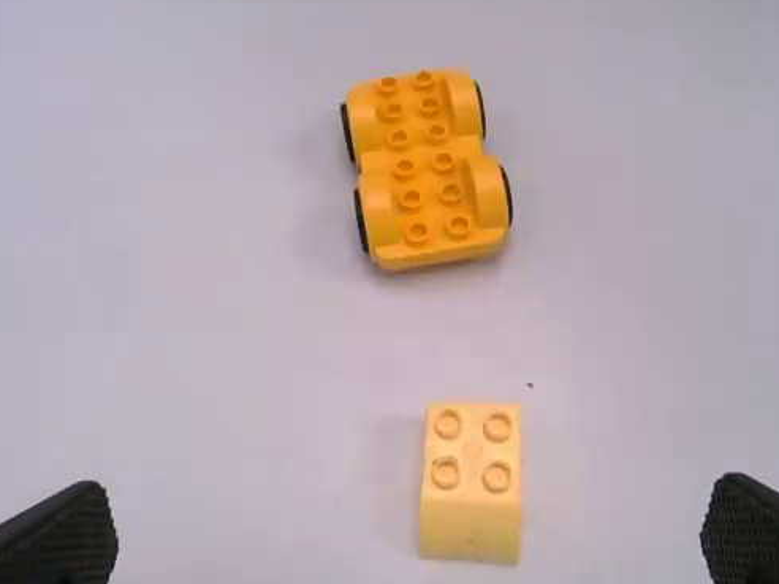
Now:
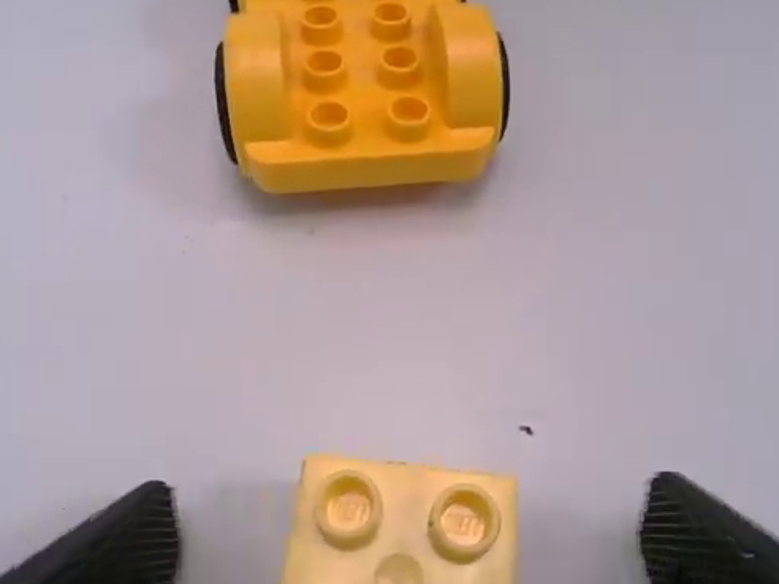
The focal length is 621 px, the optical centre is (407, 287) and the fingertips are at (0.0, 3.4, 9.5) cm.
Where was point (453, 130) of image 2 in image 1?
[482, 230]
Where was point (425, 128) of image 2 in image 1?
[468, 233]
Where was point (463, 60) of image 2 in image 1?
[484, 192]
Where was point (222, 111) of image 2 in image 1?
[361, 229]
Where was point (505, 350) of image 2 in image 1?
[518, 345]
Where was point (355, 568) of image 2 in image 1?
[453, 446]
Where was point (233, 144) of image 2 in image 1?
[368, 247]
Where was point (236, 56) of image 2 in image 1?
[367, 198]
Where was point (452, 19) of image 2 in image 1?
[476, 166]
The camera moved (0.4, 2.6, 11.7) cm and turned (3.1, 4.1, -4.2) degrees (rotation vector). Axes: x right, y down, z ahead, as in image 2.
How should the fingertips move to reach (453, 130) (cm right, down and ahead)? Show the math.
Match in image 1: (482, 230)
Lens distortion: small
With the camera's turn undone = (482, 230) rotated by (-3.1, -4.1, 4.2) degrees = (440, 268)
Parallax in y = 268 − 130 = 138 px
Pixels from centre = 268 − 287 = -19 px
Depth = (focal length × move down − pixels from centre × move ahead) ÷ parallax = (621 × 2.6 − (-19) × 11.7) ÷ 138 = (1614.6 − (-222.3)) ÷ 138 = 1836.9 ÷ 138 = 13.3 cm
Right of the camera = (x − centre x) × depth ÷ focal length = (453 − 407) × 13.3 ÷ 621 = 1.0 cm
Down from the camera = (y − centre y) × depth ÷ focal length = (130 − 287) × 13.3 ÷ 621 = -3.4 cm
From the fingertips = (right, down, depth) − fingertips = (1.0, -3.4, 13.3) − (0.0, 3.4, 9.5) = (1.0, -6.8, 3.8) cm
Between the fingers? no
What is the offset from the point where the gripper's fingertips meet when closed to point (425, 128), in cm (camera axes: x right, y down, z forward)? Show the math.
Match in image 1: (468, 233)
Lens distortion: small
With the camera's turn undone = (468, 233) rotated by (-3.1, -4.1, 4.2) degrees = (426, 270)
Parallax in y = 270 − 128 = 142 px
Pixels from centre = 270 − 287 = -17 px
Depth = (focal length × move down − pixels from centre × move ahead) ÷ parallax = (621 × 2.6 − (-17) × 11.7) ÷ 142 = (1614.6 − (-198.9)) ÷ 142 = 1813.5 ÷ 142 = 12.8 cm
Right of the camera = (x − centre x) × depth ÷ focal length = (425 − 407) × 12.8 ÷ 621 = 0.4 cm
Down from the camera = (y − centre y) × depth ÷ focal length = (128 − 287) × 12.8 ÷ 621 = -3.3 cm
From the fingertips = (right, down, depth) − fingertips = (0.4, -3.3, 12.8) − (0.0, 3.4, 9.5) = (0.4, -6.7, 3.3) cm
Between the fingers? no
